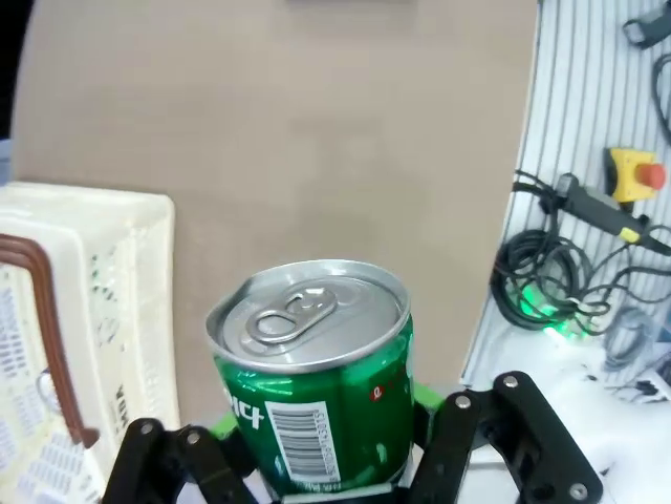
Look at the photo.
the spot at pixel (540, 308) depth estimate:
50.1 cm
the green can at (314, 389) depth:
9.4 cm
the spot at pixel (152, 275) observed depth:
31.7 cm
